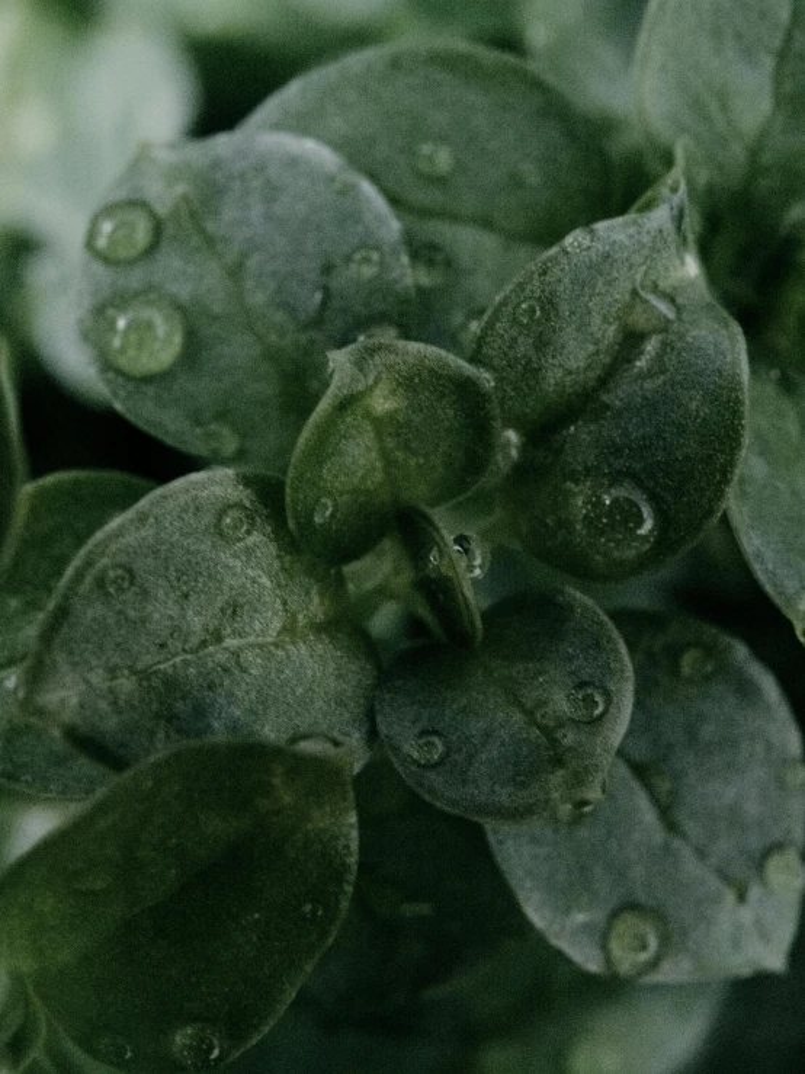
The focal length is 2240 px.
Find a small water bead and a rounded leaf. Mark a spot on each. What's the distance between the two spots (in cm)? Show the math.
Small water bead: pixel (141, 334), depth ≈ 10.2 cm
Rounded leaf: pixel (618, 394), depth ≈ 9.3 cm
Gap in the image plane ≈ 2.1 cm
Depth gap = 10.2 - 9.3 = 0.9 cm
Straight-line distance = sqrt(gap in the image plane^2 + depth gap^2) = sqrt(2.1^2 + 0.9^2) = 2.3 cm
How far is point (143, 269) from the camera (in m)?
0.102
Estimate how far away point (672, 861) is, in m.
0.102
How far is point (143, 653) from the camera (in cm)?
8.7
